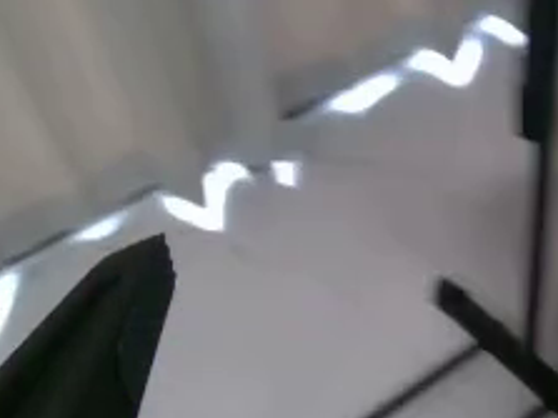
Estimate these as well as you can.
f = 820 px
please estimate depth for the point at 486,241 around 137 cm
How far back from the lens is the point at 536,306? around 101 cm
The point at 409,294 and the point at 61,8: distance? around 68 cm
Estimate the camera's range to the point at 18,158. around 141 cm
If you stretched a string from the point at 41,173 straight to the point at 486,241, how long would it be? around 75 cm
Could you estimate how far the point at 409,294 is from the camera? around 132 cm
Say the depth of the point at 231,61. around 143 cm
